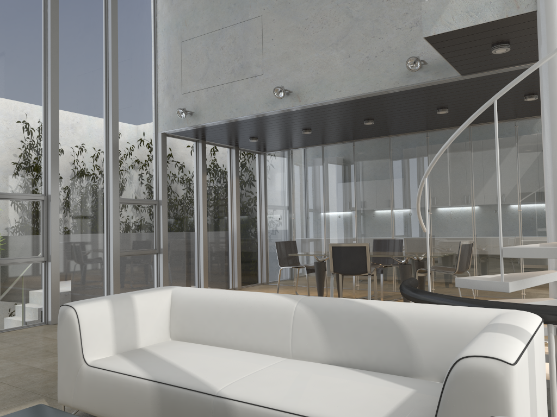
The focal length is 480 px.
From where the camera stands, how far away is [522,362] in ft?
5.50

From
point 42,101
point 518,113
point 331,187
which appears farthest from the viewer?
point 331,187

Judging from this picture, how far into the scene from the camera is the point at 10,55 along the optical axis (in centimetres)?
582

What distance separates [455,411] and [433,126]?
655 centimetres

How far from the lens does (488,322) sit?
2.30 metres

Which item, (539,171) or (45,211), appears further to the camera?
(539,171)

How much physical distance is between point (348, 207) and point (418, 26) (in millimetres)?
3990

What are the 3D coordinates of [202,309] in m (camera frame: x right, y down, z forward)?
(-0.51, 0.68, 3.26)

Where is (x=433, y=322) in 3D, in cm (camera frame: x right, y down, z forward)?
(77, 57, 242)

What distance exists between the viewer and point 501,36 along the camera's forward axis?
4.01m

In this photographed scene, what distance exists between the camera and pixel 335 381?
2.33 meters

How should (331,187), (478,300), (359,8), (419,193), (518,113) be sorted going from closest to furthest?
(478,300), (419,193), (359,8), (518,113), (331,187)

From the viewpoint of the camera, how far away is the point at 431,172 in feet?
26.0

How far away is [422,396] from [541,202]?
5941mm

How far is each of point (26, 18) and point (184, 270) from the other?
428cm

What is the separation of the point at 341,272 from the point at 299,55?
2.89 metres

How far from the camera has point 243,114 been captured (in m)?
6.68

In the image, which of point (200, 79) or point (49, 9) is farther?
point (200, 79)

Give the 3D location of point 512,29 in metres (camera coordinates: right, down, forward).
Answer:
(1.88, -1.44, 3.88)

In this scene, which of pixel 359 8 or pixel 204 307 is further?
pixel 359 8

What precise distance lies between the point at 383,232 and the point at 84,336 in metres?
6.29

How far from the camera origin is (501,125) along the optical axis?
7347 millimetres

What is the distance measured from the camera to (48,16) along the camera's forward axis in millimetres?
6171
